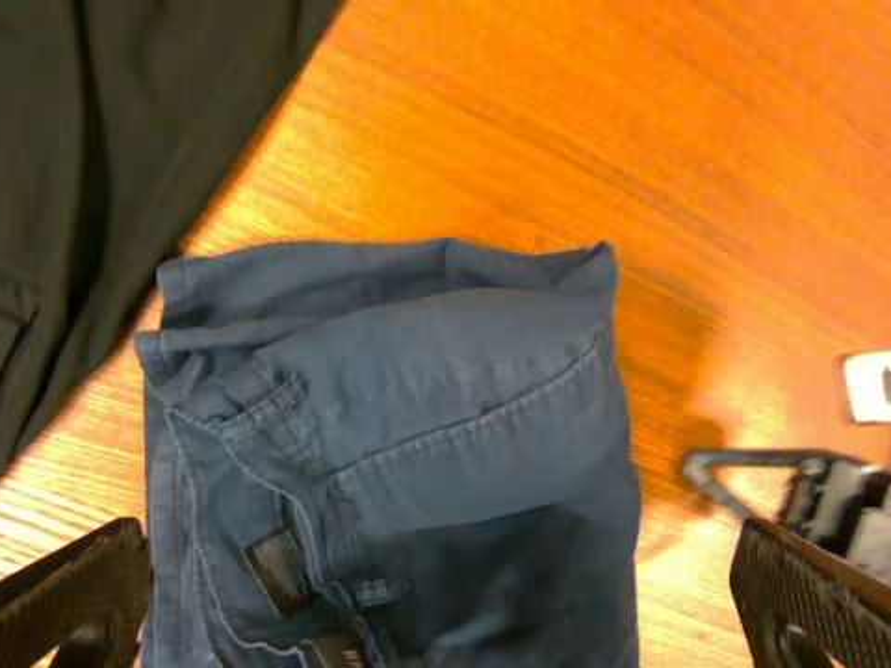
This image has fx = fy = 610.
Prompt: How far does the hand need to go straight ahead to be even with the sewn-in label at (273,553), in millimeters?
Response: about 145 mm

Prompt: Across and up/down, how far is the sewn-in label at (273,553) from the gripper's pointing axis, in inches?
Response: left: 3 in, down: 6 in

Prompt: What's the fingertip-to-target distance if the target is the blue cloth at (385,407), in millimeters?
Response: about 206 mm

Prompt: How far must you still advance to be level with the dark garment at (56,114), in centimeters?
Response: about 21 cm

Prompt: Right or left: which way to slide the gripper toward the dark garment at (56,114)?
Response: left

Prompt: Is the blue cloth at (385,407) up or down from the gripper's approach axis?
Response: down

